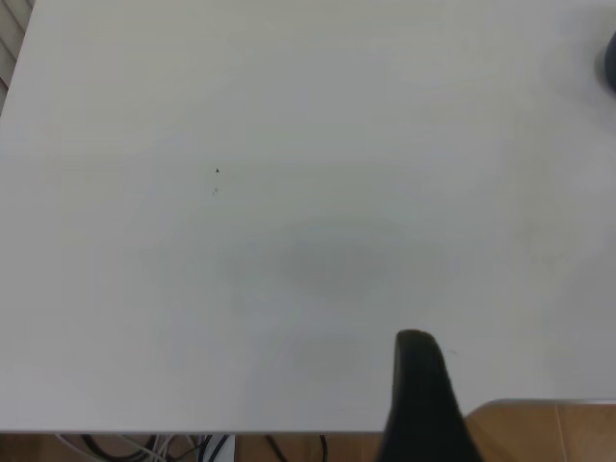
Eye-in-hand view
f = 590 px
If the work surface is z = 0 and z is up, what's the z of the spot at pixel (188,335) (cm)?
Its height is 0.0 cm.
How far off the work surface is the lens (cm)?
It's 48.4 cm up.
